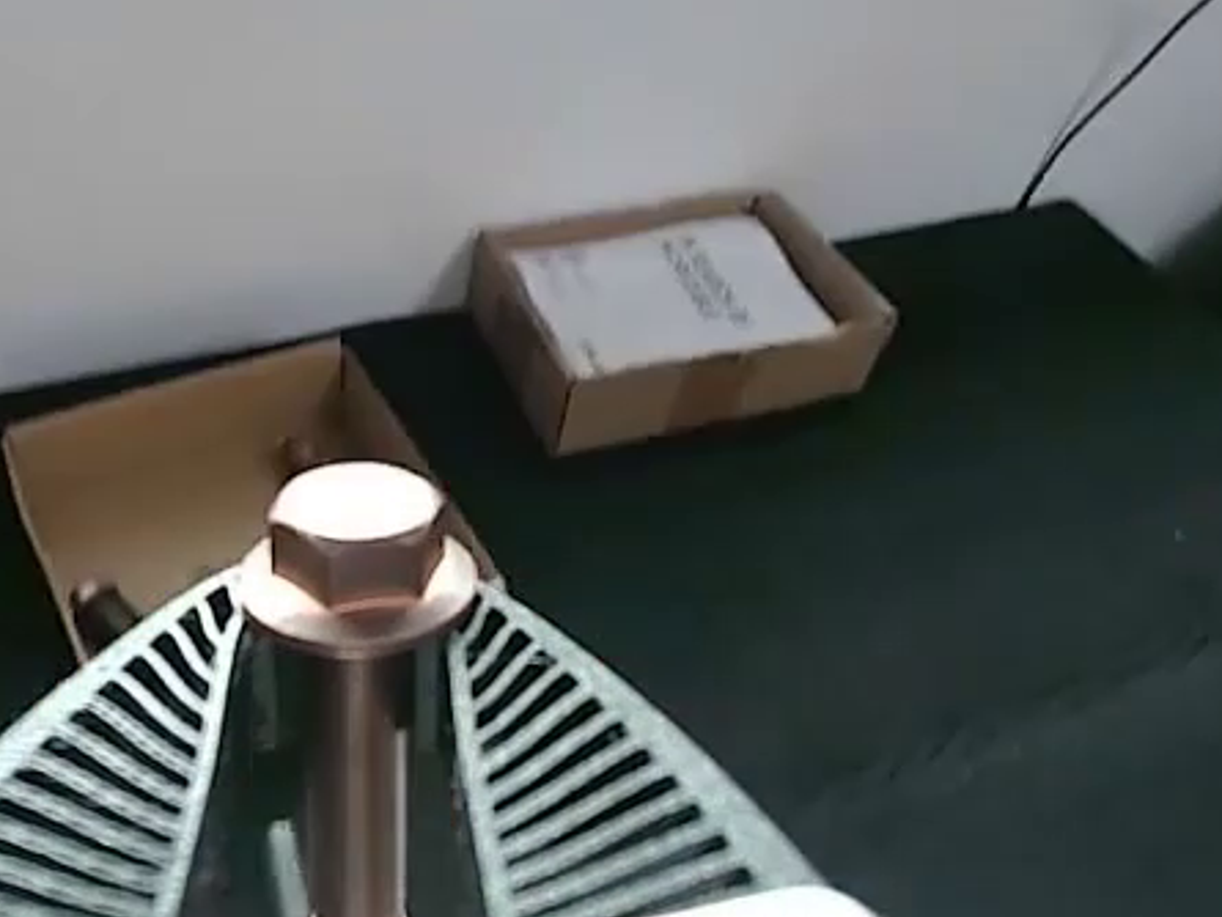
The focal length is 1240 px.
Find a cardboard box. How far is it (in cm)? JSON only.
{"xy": [676, 393], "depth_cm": 58.0}
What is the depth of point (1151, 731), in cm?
51.5
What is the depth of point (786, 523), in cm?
56.7
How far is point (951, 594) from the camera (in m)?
0.55
